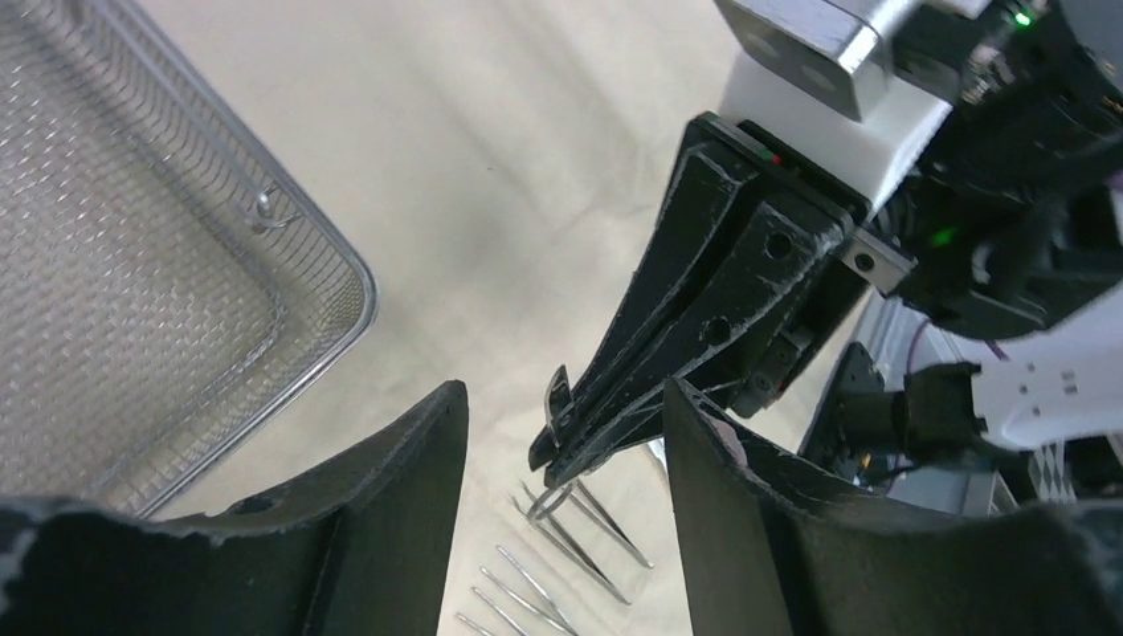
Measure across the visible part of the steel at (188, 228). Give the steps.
Actual size: about 16.3 cm
Edge pixels: (188, 65), (188, 480)
Size in the image = 480 - 65 = 415 px
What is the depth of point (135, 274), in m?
0.261
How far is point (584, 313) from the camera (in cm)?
41.4
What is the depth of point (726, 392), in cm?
21.4
